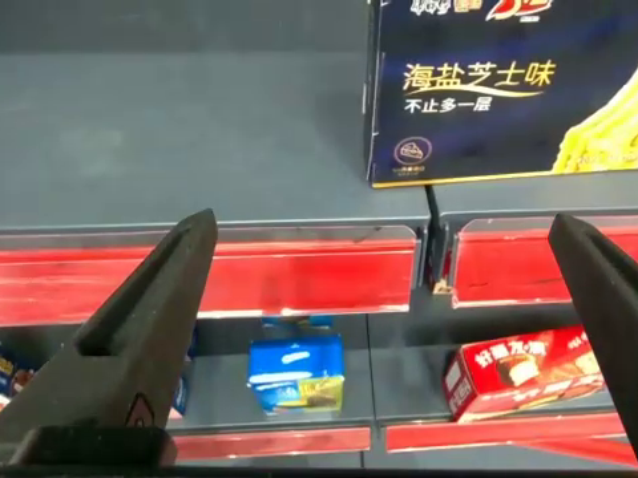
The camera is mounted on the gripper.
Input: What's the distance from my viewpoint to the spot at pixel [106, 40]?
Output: 29.3 centimeters
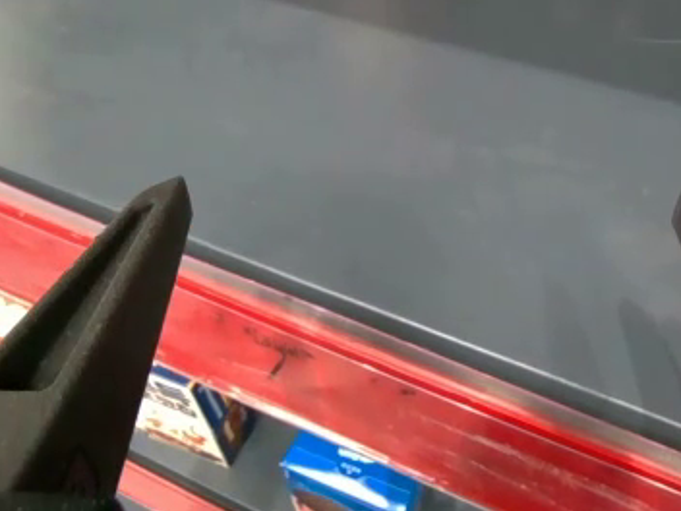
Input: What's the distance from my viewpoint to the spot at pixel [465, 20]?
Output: 29.5 centimeters
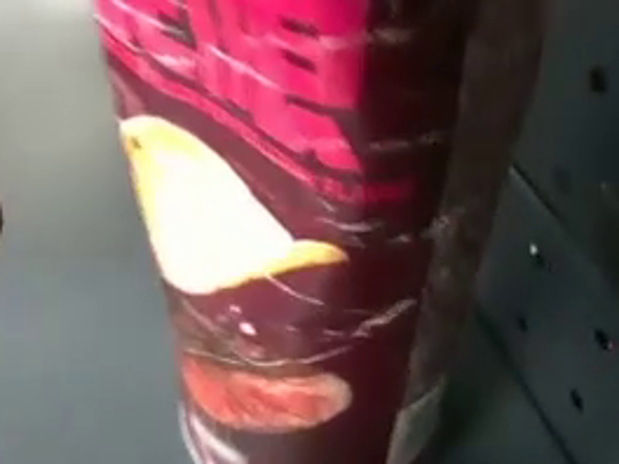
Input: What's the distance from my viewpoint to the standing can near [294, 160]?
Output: 10.9 centimeters
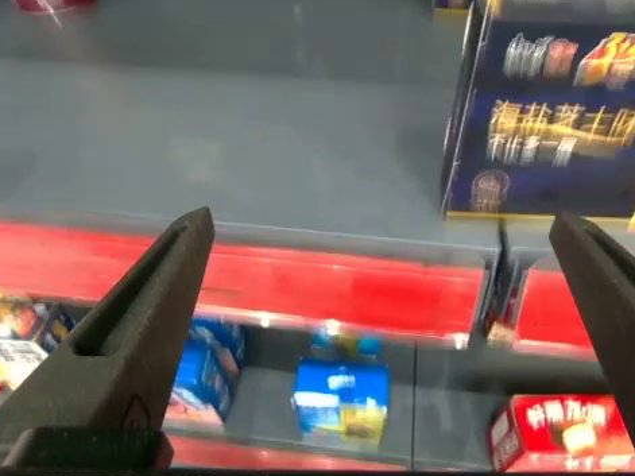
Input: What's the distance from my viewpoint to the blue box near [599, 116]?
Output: 16.2 centimeters
